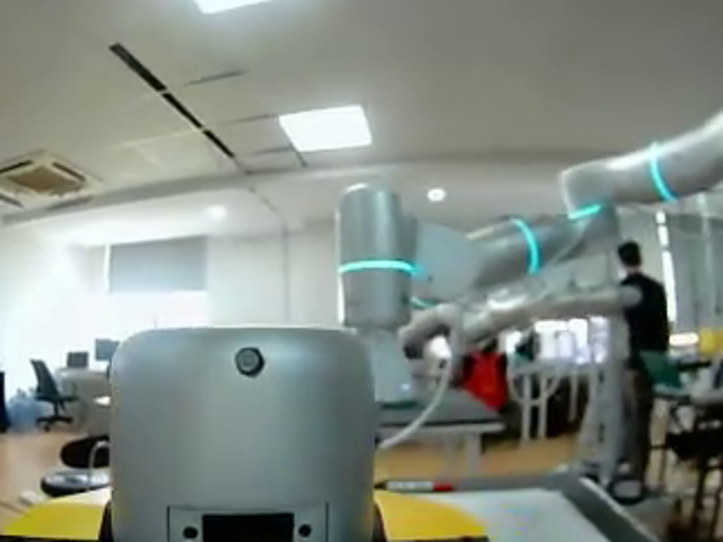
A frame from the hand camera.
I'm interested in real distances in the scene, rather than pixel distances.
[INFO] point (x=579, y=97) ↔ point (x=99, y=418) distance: 5.22 metres.
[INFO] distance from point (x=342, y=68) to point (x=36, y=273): 4.37 metres.
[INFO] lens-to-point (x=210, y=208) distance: 4.72 metres.
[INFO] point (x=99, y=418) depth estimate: 4.14 metres.
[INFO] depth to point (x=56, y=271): 4.94 metres.
